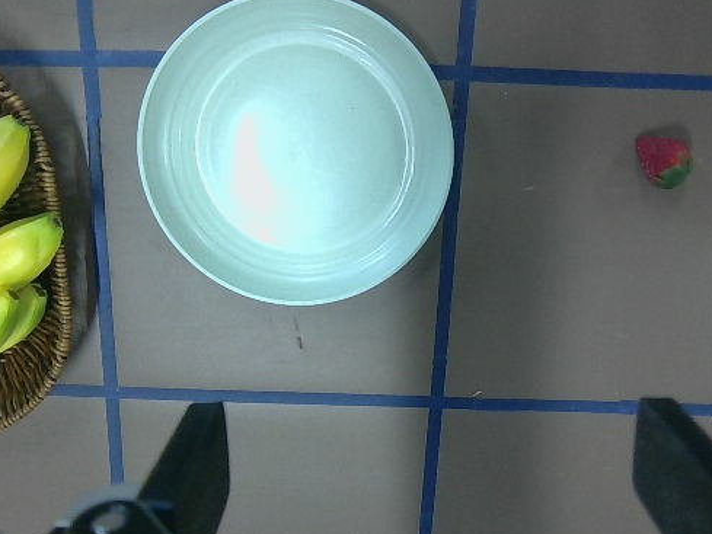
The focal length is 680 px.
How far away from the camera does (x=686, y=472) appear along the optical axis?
0.386 ft

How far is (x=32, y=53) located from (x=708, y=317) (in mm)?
491

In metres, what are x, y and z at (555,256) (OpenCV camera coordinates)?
(0.139, -0.007, 0.469)

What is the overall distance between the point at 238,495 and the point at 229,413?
0.07m

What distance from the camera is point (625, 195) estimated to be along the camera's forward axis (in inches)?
17.91

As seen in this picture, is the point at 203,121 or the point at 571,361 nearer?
the point at 203,121

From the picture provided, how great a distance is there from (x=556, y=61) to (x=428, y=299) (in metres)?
0.18

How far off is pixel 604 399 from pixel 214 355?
289 millimetres

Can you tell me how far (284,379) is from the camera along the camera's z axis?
502 millimetres

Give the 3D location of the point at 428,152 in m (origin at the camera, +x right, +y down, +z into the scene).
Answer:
(0.047, -0.074, 0.433)

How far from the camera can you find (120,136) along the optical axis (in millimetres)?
450

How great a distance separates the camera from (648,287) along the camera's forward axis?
0.47 meters

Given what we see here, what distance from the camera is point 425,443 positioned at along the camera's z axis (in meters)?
0.52

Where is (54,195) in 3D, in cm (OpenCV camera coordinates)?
(-18.5, -4.4, 42.5)

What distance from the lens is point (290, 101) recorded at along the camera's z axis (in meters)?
0.43

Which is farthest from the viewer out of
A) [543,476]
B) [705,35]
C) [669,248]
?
[543,476]

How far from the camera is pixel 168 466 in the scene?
4.66 inches

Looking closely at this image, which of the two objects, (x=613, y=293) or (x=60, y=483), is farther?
(x=60, y=483)

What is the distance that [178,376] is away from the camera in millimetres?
502

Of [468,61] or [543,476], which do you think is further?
[543,476]

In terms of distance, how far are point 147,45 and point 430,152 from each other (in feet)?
0.63

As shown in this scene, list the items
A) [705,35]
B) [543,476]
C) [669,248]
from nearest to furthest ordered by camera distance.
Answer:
[705,35] → [669,248] → [543,476]

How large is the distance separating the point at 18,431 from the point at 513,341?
37.2cm
